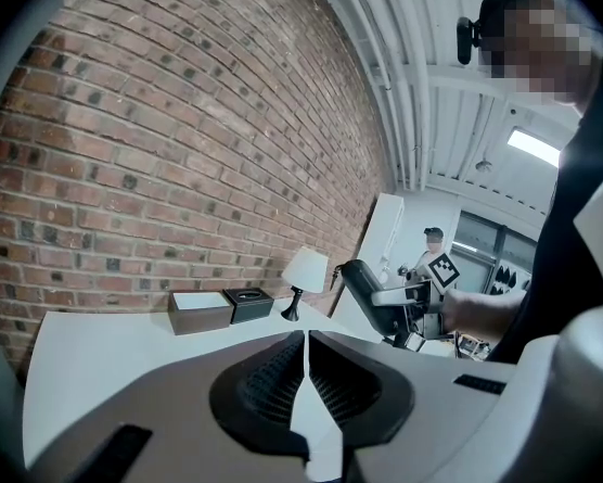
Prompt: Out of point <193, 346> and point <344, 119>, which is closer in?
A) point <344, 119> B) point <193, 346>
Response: B

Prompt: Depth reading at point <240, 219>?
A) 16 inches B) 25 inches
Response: B

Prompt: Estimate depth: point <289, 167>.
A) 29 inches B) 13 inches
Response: A

